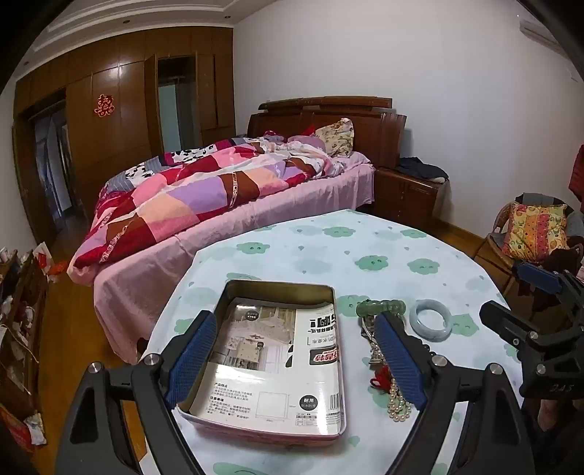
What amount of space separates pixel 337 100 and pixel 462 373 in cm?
229.8

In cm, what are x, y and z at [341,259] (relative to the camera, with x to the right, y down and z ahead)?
(8.9, 1.4, 42.3)

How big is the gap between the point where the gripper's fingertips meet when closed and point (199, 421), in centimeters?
14.7

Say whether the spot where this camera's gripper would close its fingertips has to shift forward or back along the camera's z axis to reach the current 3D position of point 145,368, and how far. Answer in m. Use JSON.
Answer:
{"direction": "back", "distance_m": 0.070}

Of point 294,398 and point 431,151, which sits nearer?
point 294,398

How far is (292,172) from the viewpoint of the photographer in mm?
1301

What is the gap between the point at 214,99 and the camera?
2727 millimetres

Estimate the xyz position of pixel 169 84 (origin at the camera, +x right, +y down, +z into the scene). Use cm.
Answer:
(-216.3, -289.9, 262.0)

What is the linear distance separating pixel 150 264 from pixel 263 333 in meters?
0.662

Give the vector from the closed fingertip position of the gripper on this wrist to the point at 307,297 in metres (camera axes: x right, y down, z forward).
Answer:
(0.018, 0.030, 0.187)

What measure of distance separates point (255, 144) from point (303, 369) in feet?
5.509

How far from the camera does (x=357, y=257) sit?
0.425 m

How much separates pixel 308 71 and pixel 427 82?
1.332 m

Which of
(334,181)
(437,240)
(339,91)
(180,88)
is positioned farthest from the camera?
(180,88)

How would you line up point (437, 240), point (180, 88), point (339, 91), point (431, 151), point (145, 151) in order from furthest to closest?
1. point (180, 88)
2. point (145, 151)
3. point (339, 91)
4. point (431, 151)
5. point (437, 240)

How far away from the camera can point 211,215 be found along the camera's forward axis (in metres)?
0.923

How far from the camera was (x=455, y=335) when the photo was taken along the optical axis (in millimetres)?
252

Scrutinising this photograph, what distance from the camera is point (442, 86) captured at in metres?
1.144

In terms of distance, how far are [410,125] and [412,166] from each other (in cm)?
41.1

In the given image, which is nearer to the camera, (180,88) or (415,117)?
(415,117)

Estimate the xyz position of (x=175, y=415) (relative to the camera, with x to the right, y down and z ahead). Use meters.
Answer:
(-0.129, 0.177, 0.169)

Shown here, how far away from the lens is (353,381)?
0.224 meters

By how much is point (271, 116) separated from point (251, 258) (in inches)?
101.85

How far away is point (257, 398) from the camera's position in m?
0.202

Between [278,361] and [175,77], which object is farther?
[175,77]

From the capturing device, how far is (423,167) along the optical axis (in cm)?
150.9

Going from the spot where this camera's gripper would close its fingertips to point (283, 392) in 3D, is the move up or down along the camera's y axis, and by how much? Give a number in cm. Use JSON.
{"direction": "down", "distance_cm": 11.8}
